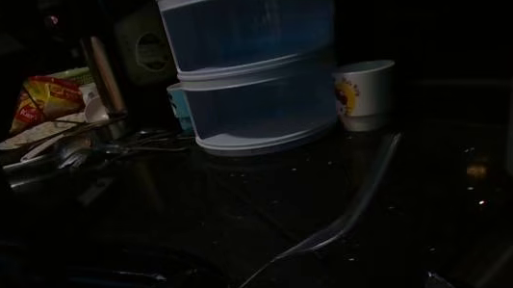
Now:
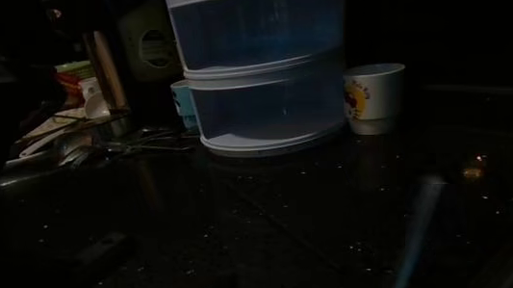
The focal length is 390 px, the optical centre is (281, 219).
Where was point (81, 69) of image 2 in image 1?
[82, 75]
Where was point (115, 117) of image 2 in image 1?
[113, 120]
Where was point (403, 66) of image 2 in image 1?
[393, 63]
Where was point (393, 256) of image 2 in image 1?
[376, 246]
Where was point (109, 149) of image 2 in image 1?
[107, 151]
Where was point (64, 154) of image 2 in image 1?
[63, 157]
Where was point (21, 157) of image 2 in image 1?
[22, 161]
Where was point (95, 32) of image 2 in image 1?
[92, 37]
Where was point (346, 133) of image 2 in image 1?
[339, 130]
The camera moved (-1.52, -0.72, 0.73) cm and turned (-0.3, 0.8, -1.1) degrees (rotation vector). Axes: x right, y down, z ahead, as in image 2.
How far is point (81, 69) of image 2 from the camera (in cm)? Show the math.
Match in image 1: (82, 75)
Lens distortion: small
Without the rotation = (82, 75) rotated by (0.3, -0.8, 1.1) degrees = (78, 68)
Parallax in x = 78 - 81 = -3 px, too small to triangulate
Estimated depth ≈ 98.3 cm
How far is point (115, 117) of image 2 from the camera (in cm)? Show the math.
Match in image 1: (113, 120)
Lens distortion: small
Without the rotation = (113, 120) rotated by (0.3, -0.8, 1.1) degrees = (108, 114)
Parallax in x = 108 - 115 = -7 px, too small to triangulate
Estimated depth ≈ 73.5 cm
